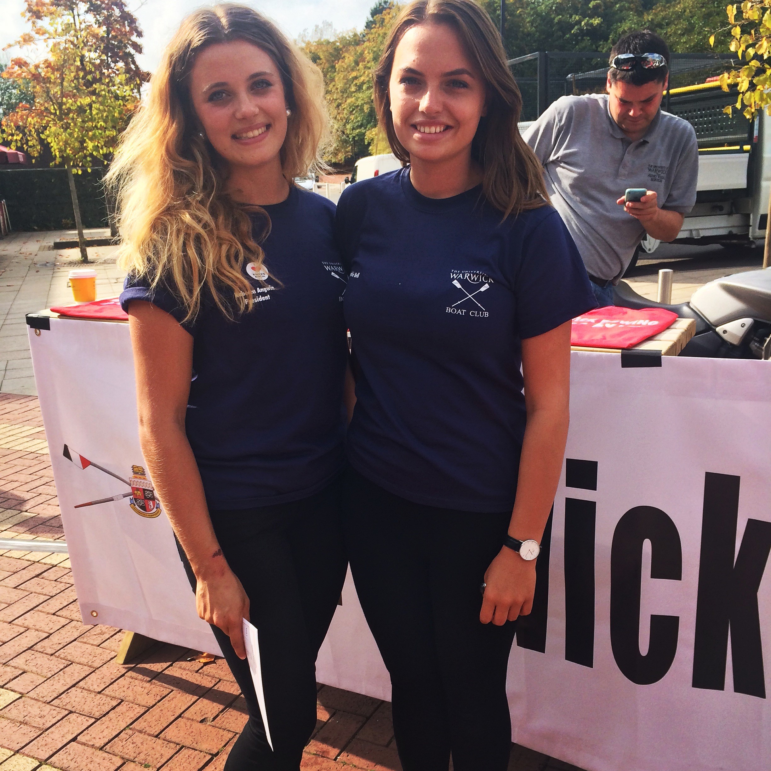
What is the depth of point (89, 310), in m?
2.684
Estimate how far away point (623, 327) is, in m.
2.098
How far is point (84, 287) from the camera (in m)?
3.037
